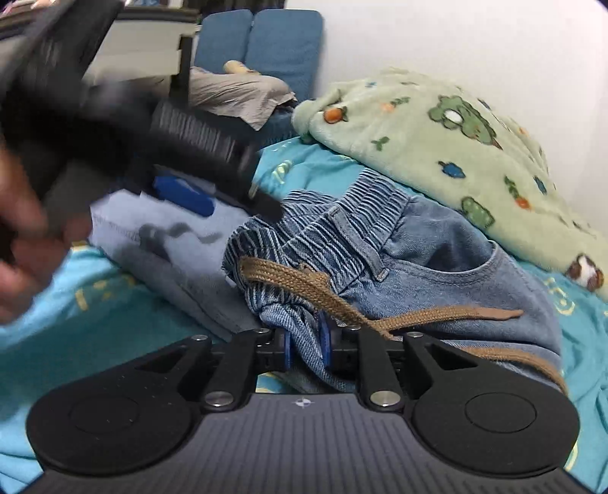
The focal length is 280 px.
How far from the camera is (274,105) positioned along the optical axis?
830 mm

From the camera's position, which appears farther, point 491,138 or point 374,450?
point 491,138

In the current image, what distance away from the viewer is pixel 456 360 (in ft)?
0.239

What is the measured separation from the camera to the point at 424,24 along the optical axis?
2.609ft

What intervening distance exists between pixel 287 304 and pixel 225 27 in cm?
145.7

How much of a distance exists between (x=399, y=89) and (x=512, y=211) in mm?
424

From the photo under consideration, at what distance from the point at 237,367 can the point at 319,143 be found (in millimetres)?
654

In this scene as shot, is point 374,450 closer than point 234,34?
Yes

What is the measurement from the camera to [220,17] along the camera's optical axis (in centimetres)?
101.1

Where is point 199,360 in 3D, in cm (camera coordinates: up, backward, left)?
(-3.2, -7.4, 3.0)

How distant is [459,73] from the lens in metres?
0.842

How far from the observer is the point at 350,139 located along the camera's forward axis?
22.90 inches

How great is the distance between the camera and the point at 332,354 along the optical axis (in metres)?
0.093

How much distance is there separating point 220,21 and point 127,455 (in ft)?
5.141

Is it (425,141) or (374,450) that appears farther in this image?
(425,141)

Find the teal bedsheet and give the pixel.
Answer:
(68,315)

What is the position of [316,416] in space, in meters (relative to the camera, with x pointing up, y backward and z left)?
(-0.035, -0.052, -0.002)

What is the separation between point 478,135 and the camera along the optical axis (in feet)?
1.703
